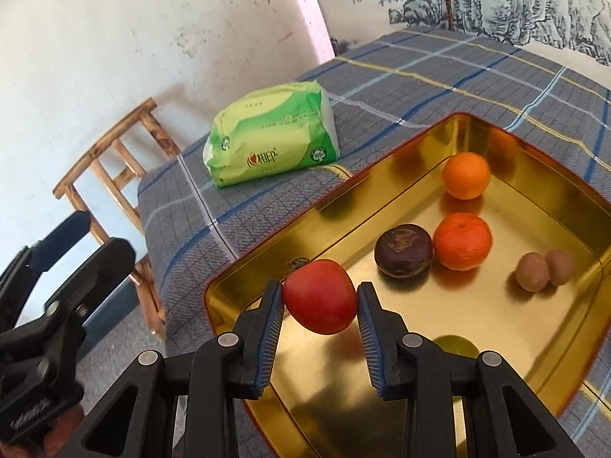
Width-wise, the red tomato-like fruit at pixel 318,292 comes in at 30 millimeters.
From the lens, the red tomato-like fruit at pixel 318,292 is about 109 millimeters away.
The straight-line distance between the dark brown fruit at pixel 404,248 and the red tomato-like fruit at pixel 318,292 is 73 millimeters.
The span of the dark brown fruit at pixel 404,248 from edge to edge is 37 millimeters.
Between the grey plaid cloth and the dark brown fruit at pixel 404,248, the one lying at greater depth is the grey plaid cloth.
